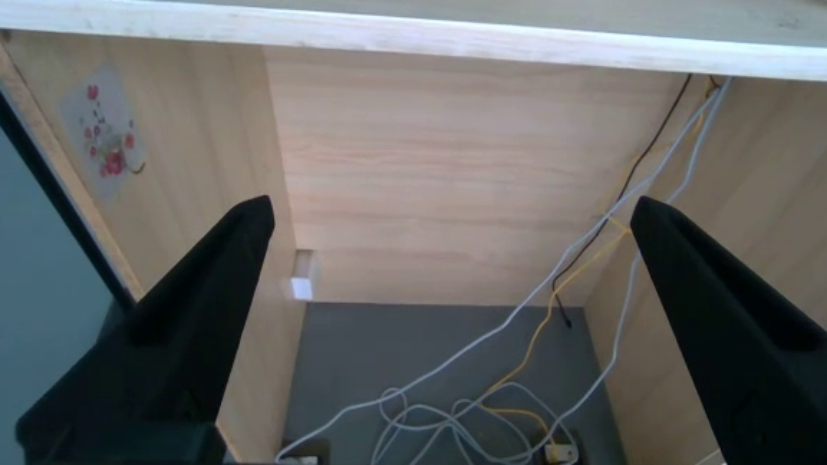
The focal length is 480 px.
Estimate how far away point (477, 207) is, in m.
1.051
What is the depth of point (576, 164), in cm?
97.5
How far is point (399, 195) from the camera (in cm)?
101.5
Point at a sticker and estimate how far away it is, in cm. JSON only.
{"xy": [98, 118], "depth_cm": 33.8}
